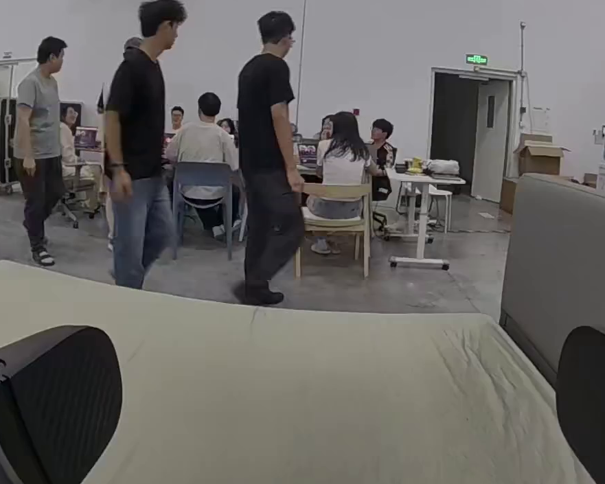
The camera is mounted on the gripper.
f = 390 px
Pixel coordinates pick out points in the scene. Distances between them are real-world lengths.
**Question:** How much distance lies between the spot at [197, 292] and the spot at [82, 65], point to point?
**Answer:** Roughly 18 feet.

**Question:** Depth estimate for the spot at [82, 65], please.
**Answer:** 19 feet from the camera.

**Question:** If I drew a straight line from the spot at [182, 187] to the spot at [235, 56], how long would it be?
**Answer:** Approximately 11 feet.

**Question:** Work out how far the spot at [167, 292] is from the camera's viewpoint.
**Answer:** That's 8 feet.

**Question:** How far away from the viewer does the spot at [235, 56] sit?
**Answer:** Around 18 feet.

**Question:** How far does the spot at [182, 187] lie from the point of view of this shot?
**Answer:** It's 10 feet away.

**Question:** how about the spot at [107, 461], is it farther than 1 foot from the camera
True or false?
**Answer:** true

